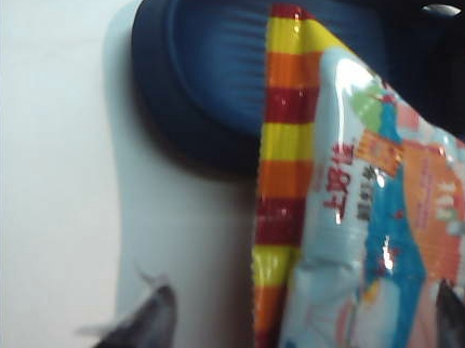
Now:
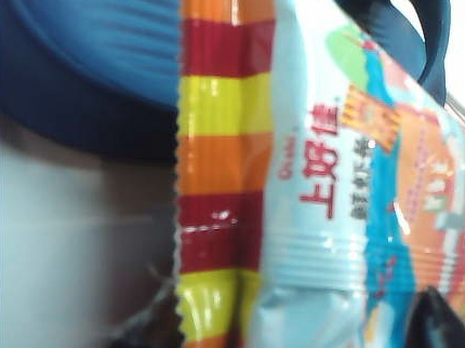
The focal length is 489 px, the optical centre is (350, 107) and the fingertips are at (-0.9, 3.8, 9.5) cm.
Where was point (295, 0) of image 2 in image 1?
[332, 74]
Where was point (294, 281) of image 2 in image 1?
[317, 255]
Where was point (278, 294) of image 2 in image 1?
[308, 262]
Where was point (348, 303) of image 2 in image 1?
[350, 272]
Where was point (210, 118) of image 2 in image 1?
[278, 149]
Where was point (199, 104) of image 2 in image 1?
[272, 140]
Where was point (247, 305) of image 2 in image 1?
[292, 268]
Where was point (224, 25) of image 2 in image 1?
[291, 90]
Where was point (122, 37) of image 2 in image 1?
[249, 93]
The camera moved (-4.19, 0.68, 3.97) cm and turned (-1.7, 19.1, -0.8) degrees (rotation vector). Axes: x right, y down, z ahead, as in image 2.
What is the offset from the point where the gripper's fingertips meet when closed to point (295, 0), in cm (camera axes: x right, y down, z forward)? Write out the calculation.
In image 1: (332, 74)
Lens distortion: small
With the camera's turn undone = (332, 74) rotated by (1.7, -19.1, 0.8) degrees = (161, 55)
Disparity in x = 161 - 295 = -134 px
Pixels from centre = 161 - 350 = -189 px
Depth = (focal length * move right - pixels from centre * move ahead) / disparity = (489 * (-4.19) - (-189) * 3.97) / (-134) = (-2048.91 - (-750.33)) / (-134) = -1298.58 / (-134) = 9.7 cm
Right of the camera = (x - centre x) * depth / focal length = (295 - 350) * 9.7 / 489 = -1.1 cm
Down from the camera = (y - centre y) * depth / focal length = (0 - 107) * 9.7 / 489 = -2.1 cm
Offset = (right, down, depth) - fingertips = (-1.1, -2.1, 9.7) - (-0.9, 3.8, 9.5) = (-0.2, -5.9, 0.2) cm
Between the fingers? no
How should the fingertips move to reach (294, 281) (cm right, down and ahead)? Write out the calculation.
In image 1: (317, 255)
Lens distortion: small
With the camera's turn undone = (317, 255) rotated by (1.7, -19.1, 0.8) degrees = (142, 249)
Disparity in x = 142 - 294 = -152 px
Pixels from centre = 142 - 350 = -208 px
Depth = (focal length * move right - pixels from centre * move ahead) / disparity = (489 * (-4.19) - (-208) * 3.97) / (-152) = (-2048.91 - (-825.76)) / (-152) = -1223.15 / (-152) = 8.0 cm
Right of the camera = (x - centre x) * depth / focal length = (294 - 350) * 8.0 / 489 = -0.9 cm
Down from the camera = (y - centre y) * depth / focal length = (281 - 107) * 8.0 / 489 = 2.8 cm
Offset = (right, down, depth) - fingertips = (-0.9, 2.8, 8.0) - (-0.9, 3.8, 9.5) = (0.0, -1.0, -1.5) cm
Between the fingers? maybe
